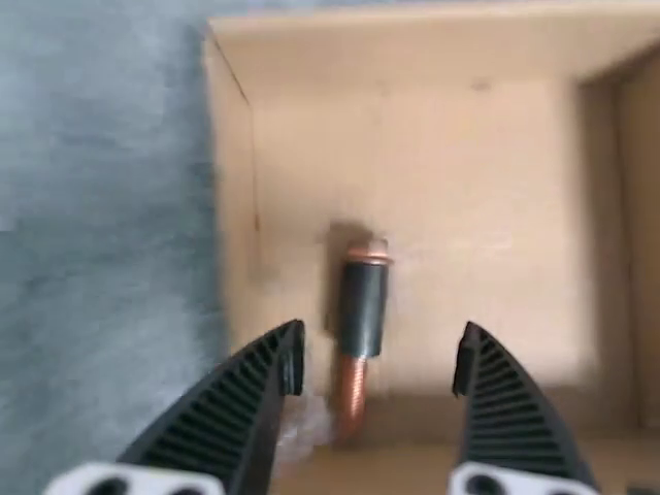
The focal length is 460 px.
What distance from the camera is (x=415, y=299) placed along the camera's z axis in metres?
0.188

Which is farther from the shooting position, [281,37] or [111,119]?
[111,119]

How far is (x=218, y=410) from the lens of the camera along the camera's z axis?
3.59 inches

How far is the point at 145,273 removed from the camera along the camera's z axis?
0.624ft

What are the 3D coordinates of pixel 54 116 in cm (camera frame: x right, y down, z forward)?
(-11.9, -5.5, 19.3)

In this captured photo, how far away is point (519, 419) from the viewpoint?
89 mm

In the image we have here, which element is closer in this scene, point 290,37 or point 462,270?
point 290,37

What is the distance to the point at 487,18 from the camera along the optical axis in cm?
14.7

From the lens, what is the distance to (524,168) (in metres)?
0.190

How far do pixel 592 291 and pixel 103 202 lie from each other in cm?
20.2

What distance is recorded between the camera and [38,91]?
19.3cm

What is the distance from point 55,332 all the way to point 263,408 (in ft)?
0.448

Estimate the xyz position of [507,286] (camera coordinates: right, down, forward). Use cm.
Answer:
(6.7, 1.5, 18.8)

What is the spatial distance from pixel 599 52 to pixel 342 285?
13.0 centimetres

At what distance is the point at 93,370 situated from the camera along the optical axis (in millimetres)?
188

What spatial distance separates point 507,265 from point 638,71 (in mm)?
91
